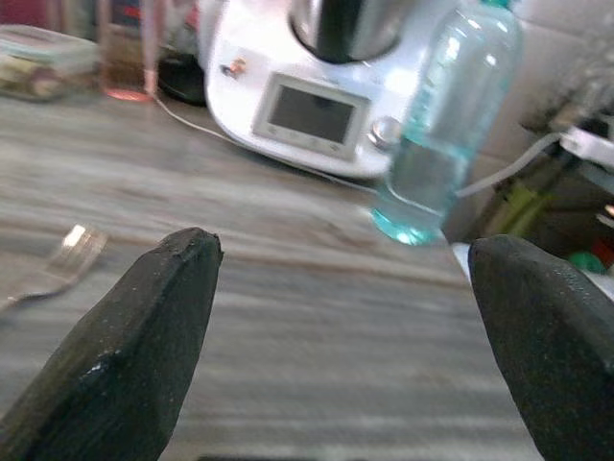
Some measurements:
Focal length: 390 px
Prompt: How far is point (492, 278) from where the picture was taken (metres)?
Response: 0.089 m

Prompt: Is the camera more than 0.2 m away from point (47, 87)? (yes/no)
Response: yes

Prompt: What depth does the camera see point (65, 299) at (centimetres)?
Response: 20.7 cm

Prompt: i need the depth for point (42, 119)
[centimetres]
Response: 41.5 cm

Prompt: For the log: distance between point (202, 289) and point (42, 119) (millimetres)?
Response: 439 mm

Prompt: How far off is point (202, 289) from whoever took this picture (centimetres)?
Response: 8.7 cm

